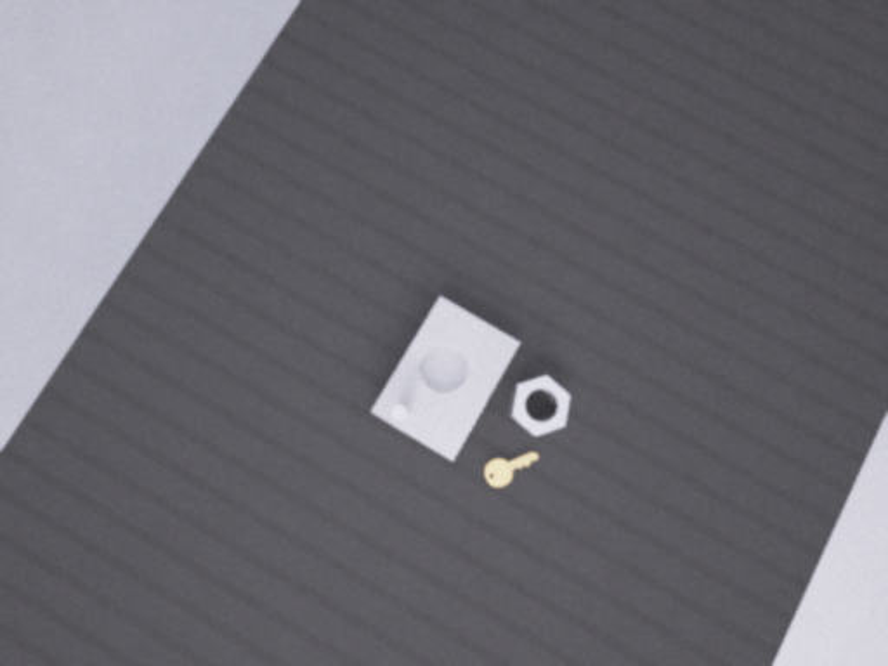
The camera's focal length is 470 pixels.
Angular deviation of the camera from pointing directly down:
7 deg
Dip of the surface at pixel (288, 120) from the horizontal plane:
0 deg
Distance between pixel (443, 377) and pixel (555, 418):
0.088 metres
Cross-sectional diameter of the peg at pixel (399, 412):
0.010 metres
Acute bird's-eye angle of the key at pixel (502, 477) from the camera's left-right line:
23 deg
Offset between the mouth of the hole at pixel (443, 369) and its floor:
0.008 metres
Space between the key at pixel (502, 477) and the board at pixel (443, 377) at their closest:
0.025 metres
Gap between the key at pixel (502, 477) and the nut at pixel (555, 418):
0.014 metres
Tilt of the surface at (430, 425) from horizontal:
0 deg
